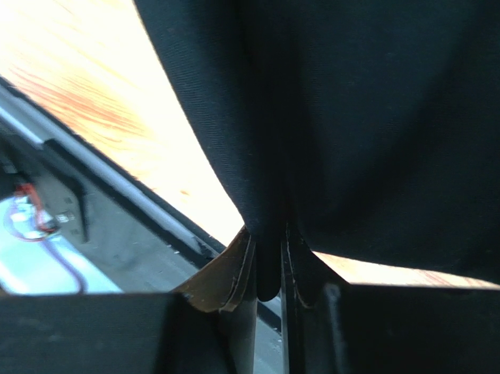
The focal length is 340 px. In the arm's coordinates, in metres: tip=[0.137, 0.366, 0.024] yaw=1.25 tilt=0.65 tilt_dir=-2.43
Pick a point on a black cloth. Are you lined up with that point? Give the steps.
Black cloth: at (412, 119)
Where the gripper would land if lowered straight down: (279, 216)
Offset right in the image ≈ 0.048 m
Offset up in the image ≈ 0.056 m
Image right, in the arm's axes = (cos(yaw), sin(yaw)) = (cos(1.25), sin(1.25)) = (0.315, 0.949)
Image up, in the arm's axes = (-sin(yaw), cos(yaw)) = (-0.949, 0.315)
Move = offset right · image right + offset up · image up = 0.048 · (0.315, 0.949) + 0.056 · (-0.949, 0.315) = (-0.038, 0.063) m
Target = tip + move = (0.137, 0.366) + (-0.038, 0.063) = (0.099, 0.429) m
Distance to move = √((-0.038)² + 0.063²) = 0.074 m
Lined up (within 0.02 m)? 0.074 ≥ 0.02, so no
